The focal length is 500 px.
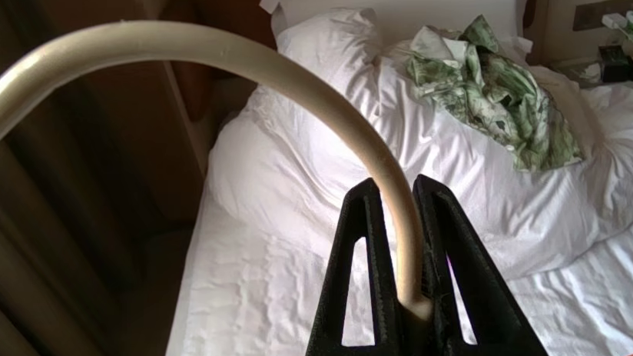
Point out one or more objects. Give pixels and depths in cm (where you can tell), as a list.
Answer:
- hanger (290,79)
- duvet (475,188): 96.4 cm
- green leafy cloth (498,96): 96.9 cm

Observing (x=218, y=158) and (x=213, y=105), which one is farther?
(x=213, y=105)

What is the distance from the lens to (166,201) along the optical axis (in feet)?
7.35

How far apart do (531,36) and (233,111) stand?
1.12 metres

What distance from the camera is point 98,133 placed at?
2.05 m

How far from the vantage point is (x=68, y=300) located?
1692 millimetres

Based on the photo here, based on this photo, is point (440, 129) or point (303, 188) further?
point (303, 188)

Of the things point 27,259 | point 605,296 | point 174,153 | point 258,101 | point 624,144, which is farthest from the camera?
point 174,153

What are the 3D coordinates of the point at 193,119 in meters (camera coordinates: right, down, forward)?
(-0.369, -0.172, 1.547)

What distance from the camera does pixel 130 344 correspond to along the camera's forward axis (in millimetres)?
1855

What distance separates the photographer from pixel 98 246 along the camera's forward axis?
193.0 centimetres

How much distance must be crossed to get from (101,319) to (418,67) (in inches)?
58.84

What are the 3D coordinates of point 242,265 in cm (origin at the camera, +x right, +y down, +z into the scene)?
(-17.8, 21.2, 120.2)

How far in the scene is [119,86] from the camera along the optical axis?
2007 mm

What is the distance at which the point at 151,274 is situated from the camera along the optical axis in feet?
7.07

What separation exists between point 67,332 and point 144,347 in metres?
0.34

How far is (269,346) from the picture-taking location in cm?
99.6

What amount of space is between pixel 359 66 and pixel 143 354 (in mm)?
1357
